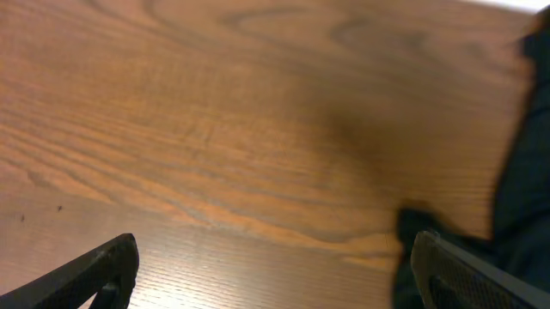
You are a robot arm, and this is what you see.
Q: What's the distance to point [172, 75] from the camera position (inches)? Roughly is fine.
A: 13 in
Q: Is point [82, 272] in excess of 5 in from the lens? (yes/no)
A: no
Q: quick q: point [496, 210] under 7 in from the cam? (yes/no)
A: no
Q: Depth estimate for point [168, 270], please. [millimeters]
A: 280 mm
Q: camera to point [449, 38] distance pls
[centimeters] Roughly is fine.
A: 34 cm
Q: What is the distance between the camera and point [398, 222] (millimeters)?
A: 293 mm
